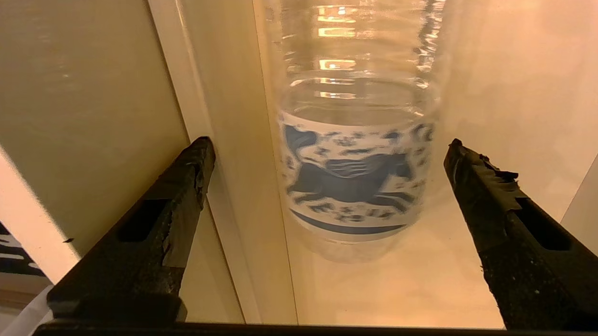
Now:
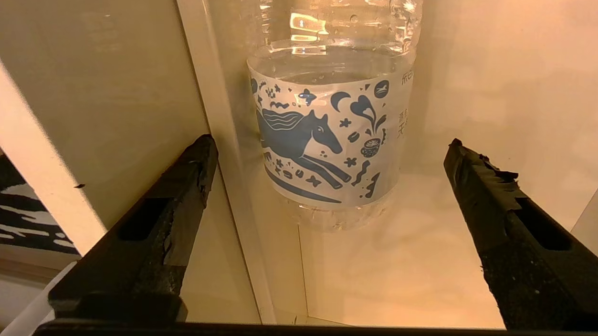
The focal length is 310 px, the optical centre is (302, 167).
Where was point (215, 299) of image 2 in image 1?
out of view
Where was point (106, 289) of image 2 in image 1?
on the gripper
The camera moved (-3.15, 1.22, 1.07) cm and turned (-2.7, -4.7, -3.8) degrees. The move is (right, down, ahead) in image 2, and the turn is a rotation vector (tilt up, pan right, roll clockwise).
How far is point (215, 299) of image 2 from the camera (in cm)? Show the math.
Match in image 1: out of view, so can't triangulate
Depth by eye: about 14.5 cm
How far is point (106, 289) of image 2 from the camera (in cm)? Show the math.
Match in image 1: it moves with the camera, so can't triangulate
Depth by eye: about 5.8 cm
